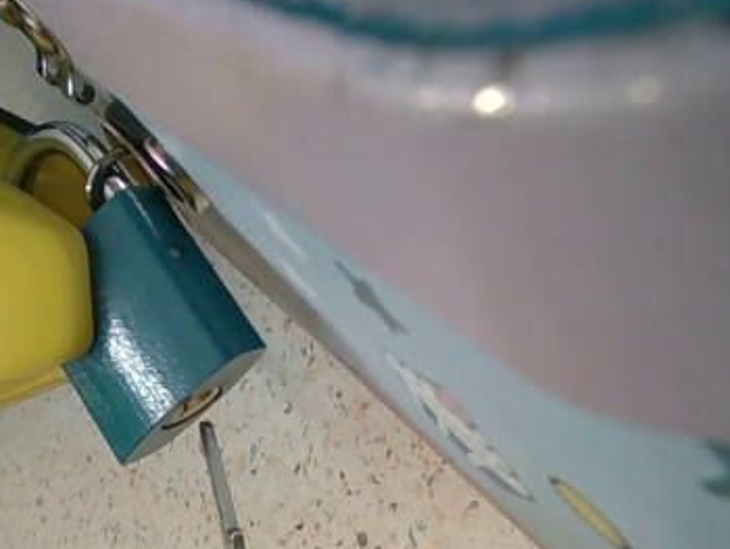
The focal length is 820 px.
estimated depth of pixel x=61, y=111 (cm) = 43.3
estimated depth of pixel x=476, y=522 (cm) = 16.6
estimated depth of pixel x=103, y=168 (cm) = 9.9
